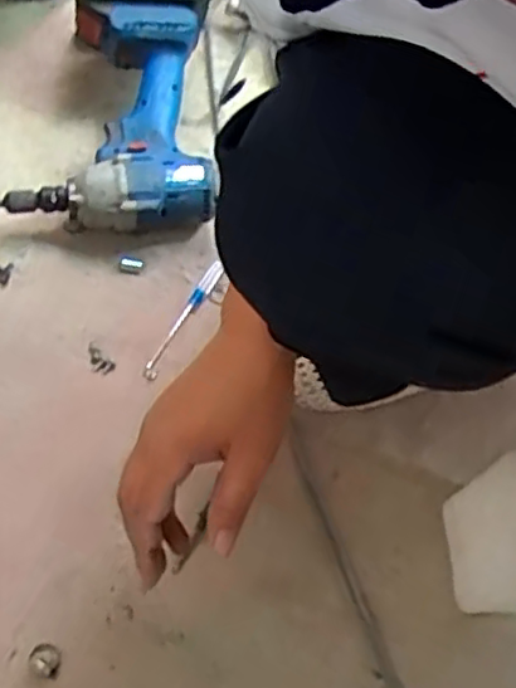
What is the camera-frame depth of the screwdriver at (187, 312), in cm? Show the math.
Edge pixels: (221, 263), (144, 378)
Real span across the line of sight ≈ 11.5 cm
Span in the image = √((221 − 144)² + (378 − 263)²) = 138 px
Focal length ≈ 790 px
Depth = focal length × real span / span in the image = 790 × 11.5 / 138 = 65.8 cm
